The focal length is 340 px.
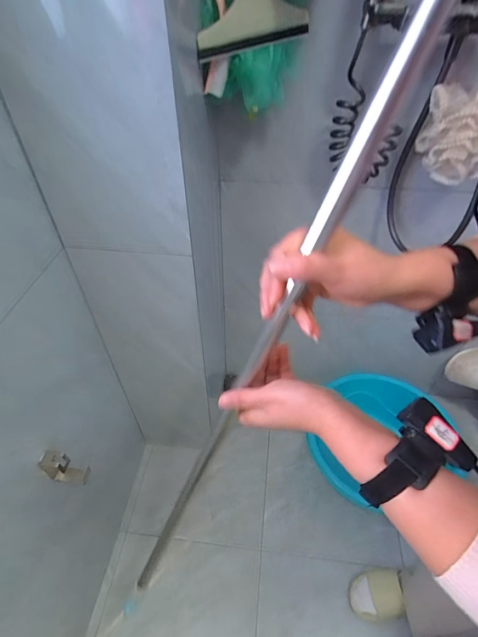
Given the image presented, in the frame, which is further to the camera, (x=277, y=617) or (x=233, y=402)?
(x=277, y=617)

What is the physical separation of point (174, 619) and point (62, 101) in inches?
43.15

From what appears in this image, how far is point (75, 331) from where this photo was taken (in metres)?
0.708

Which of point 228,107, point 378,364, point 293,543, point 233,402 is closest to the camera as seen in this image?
point 233,402

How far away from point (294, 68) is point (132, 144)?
376 mm

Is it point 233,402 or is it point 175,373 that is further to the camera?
point 175,373

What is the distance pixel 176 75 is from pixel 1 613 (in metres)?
0.917

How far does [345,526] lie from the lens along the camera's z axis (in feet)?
3.164

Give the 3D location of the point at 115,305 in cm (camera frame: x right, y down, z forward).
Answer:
(-25.2, -1.9, 70.7)

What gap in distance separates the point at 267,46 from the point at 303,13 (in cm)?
9.1

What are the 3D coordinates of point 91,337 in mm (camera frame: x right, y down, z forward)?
(-328, 49, 760)

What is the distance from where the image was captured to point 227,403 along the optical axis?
36.0 centimetres

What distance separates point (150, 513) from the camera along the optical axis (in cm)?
104.5

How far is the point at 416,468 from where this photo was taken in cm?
27.4

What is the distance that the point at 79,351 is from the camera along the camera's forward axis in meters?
0.733

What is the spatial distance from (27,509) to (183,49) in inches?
31.49

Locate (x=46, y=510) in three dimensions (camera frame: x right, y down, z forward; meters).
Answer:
(-0.368, 0.371, 0.615)

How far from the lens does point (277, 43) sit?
65.2 cm

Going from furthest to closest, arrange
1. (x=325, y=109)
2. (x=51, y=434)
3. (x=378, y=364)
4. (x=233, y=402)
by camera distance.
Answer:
(x=378, y=364), (x=325, y=109), (x=51, y=434), (x=233, y=402)

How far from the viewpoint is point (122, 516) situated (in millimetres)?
979

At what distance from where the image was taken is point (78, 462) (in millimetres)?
751

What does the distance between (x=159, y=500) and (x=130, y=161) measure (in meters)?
1.041

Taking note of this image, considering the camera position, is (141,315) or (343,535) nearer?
(141,315)
